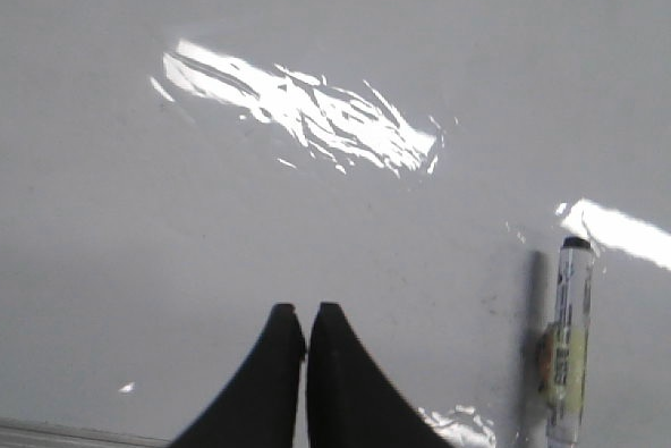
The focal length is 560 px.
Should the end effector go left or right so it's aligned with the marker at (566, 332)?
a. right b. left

a

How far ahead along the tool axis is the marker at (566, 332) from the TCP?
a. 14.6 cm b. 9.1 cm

a

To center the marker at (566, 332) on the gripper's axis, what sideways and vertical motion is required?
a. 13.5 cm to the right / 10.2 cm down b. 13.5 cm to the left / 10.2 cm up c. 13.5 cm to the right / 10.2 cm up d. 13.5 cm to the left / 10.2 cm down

a

